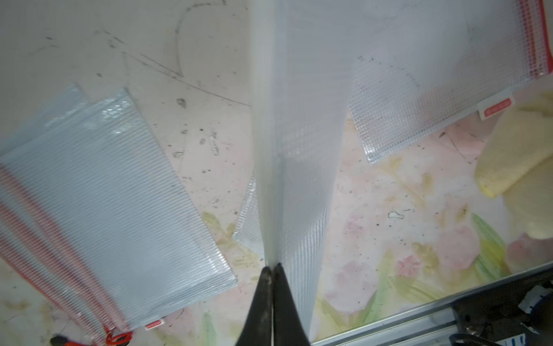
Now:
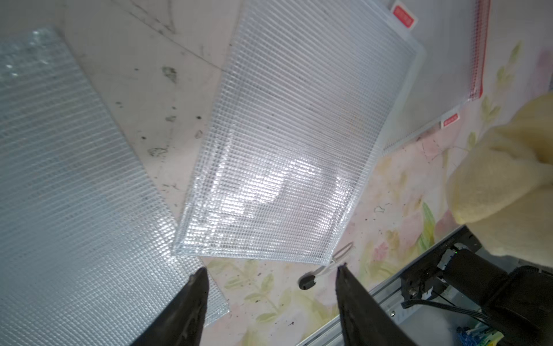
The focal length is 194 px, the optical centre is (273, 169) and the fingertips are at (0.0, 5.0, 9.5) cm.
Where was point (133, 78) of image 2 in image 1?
[162, 108]
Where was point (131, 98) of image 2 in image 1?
[161, 120]
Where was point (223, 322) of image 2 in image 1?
[234, 295]
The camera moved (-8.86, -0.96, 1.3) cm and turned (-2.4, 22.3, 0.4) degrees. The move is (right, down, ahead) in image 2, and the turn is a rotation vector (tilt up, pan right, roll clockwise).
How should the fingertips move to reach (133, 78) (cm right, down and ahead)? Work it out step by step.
Match in image 1: (162, 108)
Lens distortion: small
With the camera's turn undone = (162, 108) rotated by (2.4, -22.3, -0.4) degrees = (19, 73)
Parallax in x = 19 − 133 = -114 px
Pixels from centre = 19 − 273 = -254 px
Depth = (focal length × move right − pixels from centre × move ahead) ÷ parallax = (194 × (-8.86) − (-254) × 1.3) ÷ (-114) = (-1718.84 − (-330.2)) ÷ (-114) = -1388.64 ÷ (-114) = 12.2 cm
Right of the camera ≈ -8.8 cm
Down from the camera ≈ -5.3 cm
Offset = (right, down, depth) − fingertips = (-8.8, -5.3, 12.2) − (0.0, 5.0, 9.5) = (-8.8, -10.3, 2.7) cm
Is that point where the fingertips would close? no
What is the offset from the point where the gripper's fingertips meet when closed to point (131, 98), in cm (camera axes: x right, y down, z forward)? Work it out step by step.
Match in image 1: (161, 120)
Lens distortion: small
With the camera's turn undone = (161, 120) rotated by (2.4, -22.3, -0.4) degrees = (18, 90)
Parallax in x = 18 − 131 = -113 px
Pixels from centre = 18 − 273 = -255 px
Depth = (focal length × move right − pixels from centre × move ahead) ÷ parallax = (194 × (-8.86) − (-255) × 1.3) ÷ (-113) = (-1718.84 − (-331.5)) ÷ (-113) = -1387.34 ÷ (-113) = 12.3 cm
Right of the camera ≈ -9.0 cm
Down from the camera ≈ -4.2 cm
Offset = (right, down, depth) − fingertips = (-9.0, -4.2, 12.3) − (0.0, 5.0, 9.5) = (-9.0, -9.2, 2.8) cm
Is that point where the fingertips would close? no
